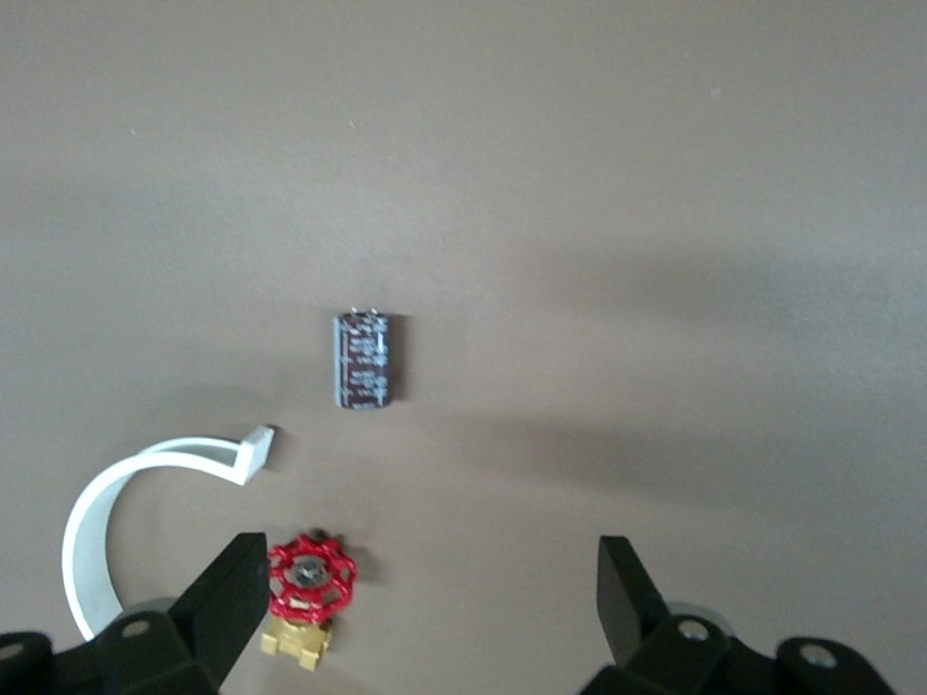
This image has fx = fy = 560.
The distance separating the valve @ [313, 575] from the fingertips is 16 cm.
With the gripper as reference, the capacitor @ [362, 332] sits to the left.
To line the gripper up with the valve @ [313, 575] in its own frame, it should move 7 cm to the left and 7 cm down.
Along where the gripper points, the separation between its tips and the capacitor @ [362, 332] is 11 cm.
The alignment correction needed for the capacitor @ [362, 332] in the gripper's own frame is 4 cm to the left and 6 cm up.
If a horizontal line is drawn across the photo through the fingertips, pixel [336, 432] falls above it.
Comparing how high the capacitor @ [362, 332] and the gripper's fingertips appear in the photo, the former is higher.
